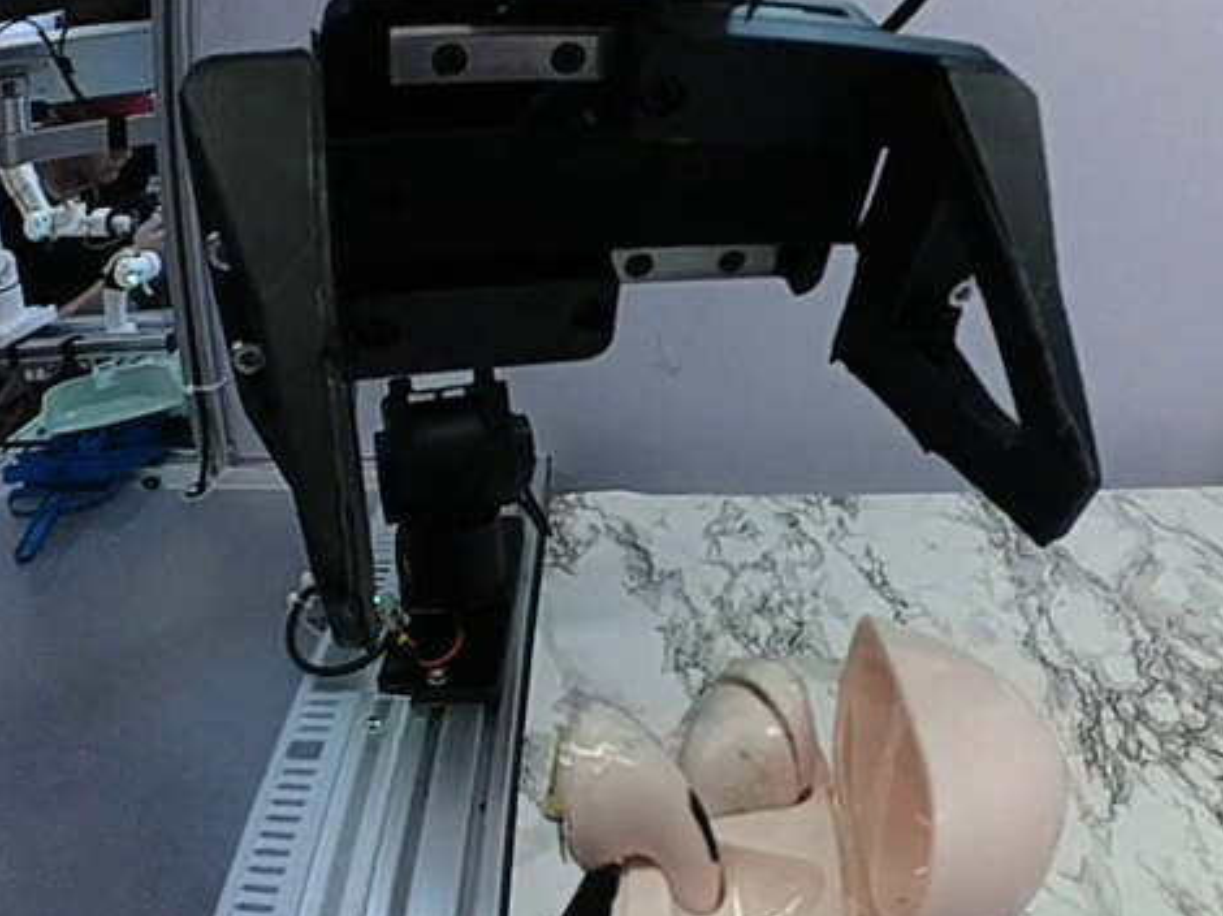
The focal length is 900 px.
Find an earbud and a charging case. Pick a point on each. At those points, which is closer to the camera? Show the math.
Earbud: at (753, 742), depth ≈ 8.4 cm
Charging case: at (914, 852), depth ≈ 6.2 cm
Comparison: 6.2 < 8.4
Closer to the camera: charging case
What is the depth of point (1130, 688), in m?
0.491
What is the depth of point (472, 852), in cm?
36.6
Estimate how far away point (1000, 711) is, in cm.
7.3
